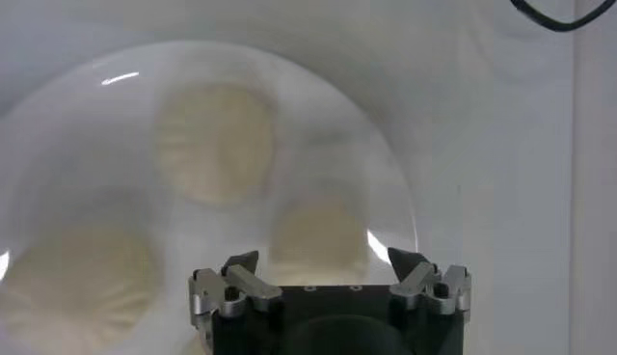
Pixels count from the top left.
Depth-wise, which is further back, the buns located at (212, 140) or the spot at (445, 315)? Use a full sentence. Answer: Between the buns located at (212, 140) and the spot at (445, 315), the greater distance from the camera belongs to the buns located at (212, 140).
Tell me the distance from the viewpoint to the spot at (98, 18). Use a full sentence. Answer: Looking through the camera, the spot at (98, 18) is about 216 mm away.
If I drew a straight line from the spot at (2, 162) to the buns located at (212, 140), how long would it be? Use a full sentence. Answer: The buns located at (212, 140) lie at a distance from the spot at (2, 162) of about 121 mm.
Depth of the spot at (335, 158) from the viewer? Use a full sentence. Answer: Relative to the camera, the spot at (335, 158) sits at a depth of 253 mm.
